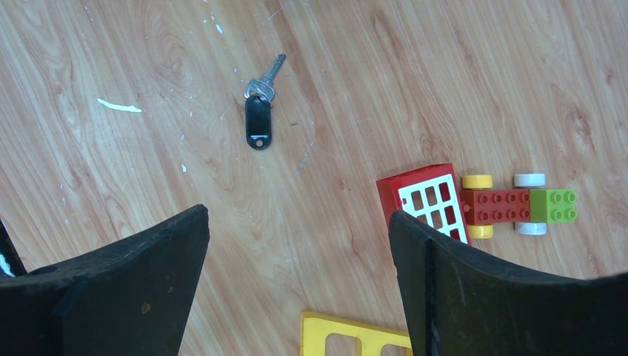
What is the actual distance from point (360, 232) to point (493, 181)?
0.16 metres

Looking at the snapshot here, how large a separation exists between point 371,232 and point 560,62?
0.962 ft

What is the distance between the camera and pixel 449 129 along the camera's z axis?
324 millimetres

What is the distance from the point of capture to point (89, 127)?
0.25m

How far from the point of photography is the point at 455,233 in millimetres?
286

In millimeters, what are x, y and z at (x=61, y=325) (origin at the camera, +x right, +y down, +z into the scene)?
(-48, 29, 61)

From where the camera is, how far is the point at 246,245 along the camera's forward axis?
27.9 centimetres

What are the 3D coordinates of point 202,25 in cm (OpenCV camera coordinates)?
(-9.4, -13.0, 27.4)

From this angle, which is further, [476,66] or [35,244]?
[476,66]

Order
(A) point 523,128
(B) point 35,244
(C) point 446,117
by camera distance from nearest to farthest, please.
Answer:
(B) point 35,244 → (C) point 446,117 → (A) point 523,128

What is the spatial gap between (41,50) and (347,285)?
322 millimetres

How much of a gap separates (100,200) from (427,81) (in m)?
0.32

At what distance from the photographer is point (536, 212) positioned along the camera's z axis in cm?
30.3

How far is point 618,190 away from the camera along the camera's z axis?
372 millimetres

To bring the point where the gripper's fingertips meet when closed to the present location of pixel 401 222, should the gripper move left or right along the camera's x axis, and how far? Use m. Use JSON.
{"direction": "right", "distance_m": 0.042}

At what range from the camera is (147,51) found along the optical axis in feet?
0.87

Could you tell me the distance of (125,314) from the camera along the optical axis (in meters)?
0.08

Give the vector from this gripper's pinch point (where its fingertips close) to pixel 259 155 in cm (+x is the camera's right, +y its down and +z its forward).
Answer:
(-4.0, -3.6, 13.4)

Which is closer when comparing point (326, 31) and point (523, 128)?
point (326, 31)

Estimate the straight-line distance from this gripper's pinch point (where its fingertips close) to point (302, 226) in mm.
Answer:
143

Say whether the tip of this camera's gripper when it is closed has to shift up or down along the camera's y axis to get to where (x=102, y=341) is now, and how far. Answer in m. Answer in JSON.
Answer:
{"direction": "down", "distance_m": 0.020}

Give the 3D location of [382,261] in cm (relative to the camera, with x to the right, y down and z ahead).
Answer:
(6.9, 8.2, 30.6)

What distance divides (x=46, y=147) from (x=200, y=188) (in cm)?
12.1

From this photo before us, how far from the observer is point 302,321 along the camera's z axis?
281mm

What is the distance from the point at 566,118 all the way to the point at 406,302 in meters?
0.36

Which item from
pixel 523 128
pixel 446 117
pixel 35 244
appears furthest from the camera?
pixel 523 128
